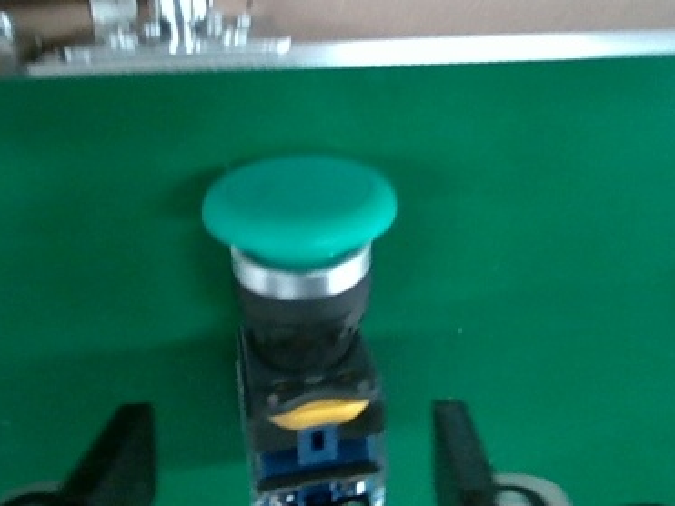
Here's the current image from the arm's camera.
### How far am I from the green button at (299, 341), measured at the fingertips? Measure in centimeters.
3.2 cm.

